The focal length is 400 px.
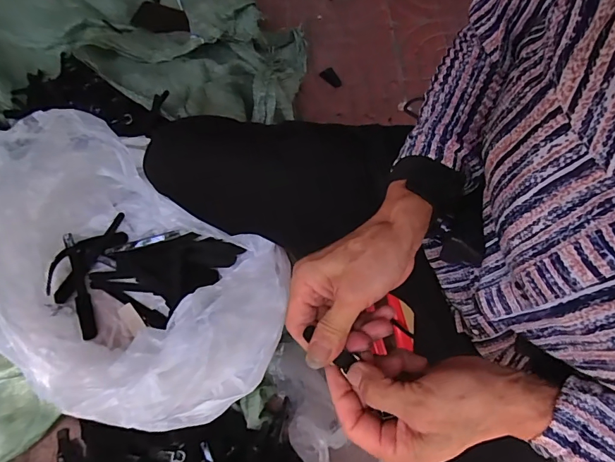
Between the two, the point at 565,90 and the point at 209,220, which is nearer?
the point at 565,90

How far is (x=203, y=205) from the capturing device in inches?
19.63

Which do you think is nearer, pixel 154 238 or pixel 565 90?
pixel 565 90

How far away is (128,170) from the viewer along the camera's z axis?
1.716 feet

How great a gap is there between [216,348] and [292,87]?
0.657 meters

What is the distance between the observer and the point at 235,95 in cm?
78.0

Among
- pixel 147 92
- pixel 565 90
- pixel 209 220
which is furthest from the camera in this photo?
pixel 147 92

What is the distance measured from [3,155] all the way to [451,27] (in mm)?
950

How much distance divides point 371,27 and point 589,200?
93.0 centimetres

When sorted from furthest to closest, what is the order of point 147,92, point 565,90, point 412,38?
point 412,38 > point 147,92 > point 565,90

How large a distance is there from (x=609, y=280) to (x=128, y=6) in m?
1.200

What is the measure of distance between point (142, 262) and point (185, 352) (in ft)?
0.605

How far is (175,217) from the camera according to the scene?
535mm

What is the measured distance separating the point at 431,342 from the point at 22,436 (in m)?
0.724

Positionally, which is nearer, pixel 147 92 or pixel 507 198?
pixel 507 198

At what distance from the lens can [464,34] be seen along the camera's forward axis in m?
0.323

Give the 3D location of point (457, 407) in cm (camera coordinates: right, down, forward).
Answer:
(8.9, 10.3, 23.4)

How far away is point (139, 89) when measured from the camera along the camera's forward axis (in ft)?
2.493

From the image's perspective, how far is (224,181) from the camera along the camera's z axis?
481mm

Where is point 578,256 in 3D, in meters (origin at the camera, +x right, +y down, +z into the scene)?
(0.142, 0.013, 0.198)

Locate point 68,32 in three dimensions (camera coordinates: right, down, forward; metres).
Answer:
(-0.557, -0.471, 0.983)

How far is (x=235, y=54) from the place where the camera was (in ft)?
2.858

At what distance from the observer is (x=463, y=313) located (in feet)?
1.160
